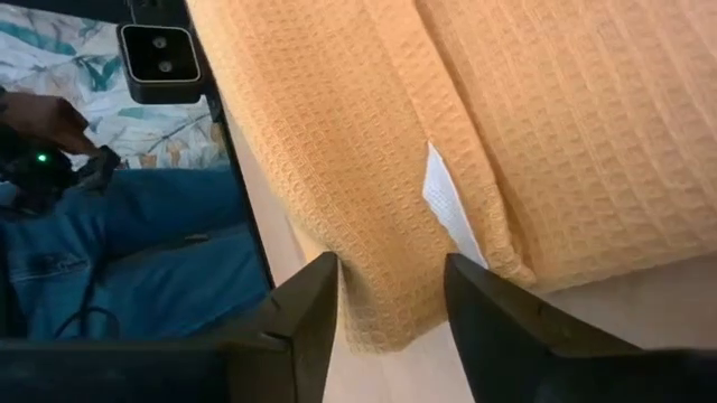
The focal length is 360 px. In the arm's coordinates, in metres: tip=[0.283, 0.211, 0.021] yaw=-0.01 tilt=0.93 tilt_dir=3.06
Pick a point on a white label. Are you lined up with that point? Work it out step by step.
White label: at (450, 207)
Going straight down, the gripper lands at: (394, 265)
Gap right in the picture ≈ 0.011 m
Gap up in the picture ≈ 0.019 m
Picture right, in the arm's axes = (cos(yaw), sin(yaw)) = (cos(-0.01), sin(-0.01)) = (1.000, -0.010)
Picture up, in the arm's axes = (-sin(yaw), cos(yaw)) = (0.010, 1.000)
Move = gap right × picture right + gap up × picture up = 0.011 × (1.000, -0.010) + 0.019 × (0.010, 1.000) = (0.011, 0.019) m
Goal = tip + move = (0.283, 0.211) + (0.011, 0.019) = (0.294, 0.230) m
Length of the move = √(0.011² + 0.019²) = 0.022 m
Lined up (within 0.02 m)? 0.022 ≥ 0.02, so no
